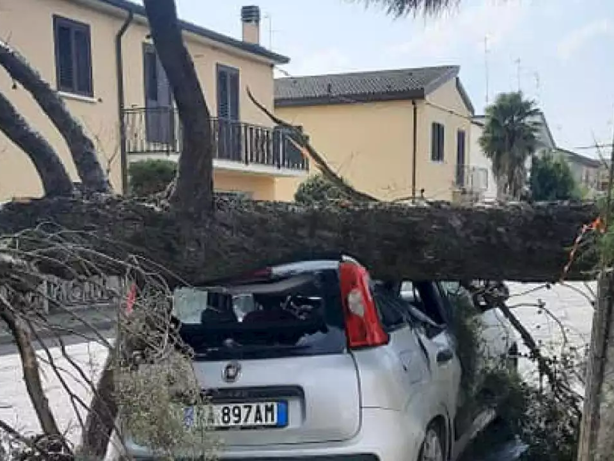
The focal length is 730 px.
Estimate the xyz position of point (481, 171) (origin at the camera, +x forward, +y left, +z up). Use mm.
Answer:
(38312, -9025, 3034)

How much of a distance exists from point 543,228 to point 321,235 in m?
1.36

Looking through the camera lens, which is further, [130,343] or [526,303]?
[526,303]

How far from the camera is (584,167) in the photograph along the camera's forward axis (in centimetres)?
392

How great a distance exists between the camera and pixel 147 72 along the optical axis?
17872 millimetres

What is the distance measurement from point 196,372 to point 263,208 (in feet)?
4.88

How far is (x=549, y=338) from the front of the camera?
4.94 meters

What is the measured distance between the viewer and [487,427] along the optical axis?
5805mm

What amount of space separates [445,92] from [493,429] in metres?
28.3

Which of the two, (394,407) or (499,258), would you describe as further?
(499,258)

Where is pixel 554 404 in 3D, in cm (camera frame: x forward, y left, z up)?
(475, -159, -112)

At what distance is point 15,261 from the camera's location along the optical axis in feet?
7.52

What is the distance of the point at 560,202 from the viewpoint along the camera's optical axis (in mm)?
4597

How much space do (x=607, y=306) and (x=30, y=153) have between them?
4.09 meters

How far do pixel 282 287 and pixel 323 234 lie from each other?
86 cm

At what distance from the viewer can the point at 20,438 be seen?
5.57 ft

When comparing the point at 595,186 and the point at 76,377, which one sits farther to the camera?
the point at 595,186

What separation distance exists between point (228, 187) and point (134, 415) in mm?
18794

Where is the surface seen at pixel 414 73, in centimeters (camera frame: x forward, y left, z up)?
(3342, -485, 712)

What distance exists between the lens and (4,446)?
5.58 ft

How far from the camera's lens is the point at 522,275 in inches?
182

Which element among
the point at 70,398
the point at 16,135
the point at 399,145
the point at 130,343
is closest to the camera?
the point at 70,398

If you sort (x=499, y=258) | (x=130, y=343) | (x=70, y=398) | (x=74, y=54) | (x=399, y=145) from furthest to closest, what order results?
(x=399, y=145) → (x=74, y=54) → (x=499, y=258) → (x=130, y=343) → (x=70, y=398)
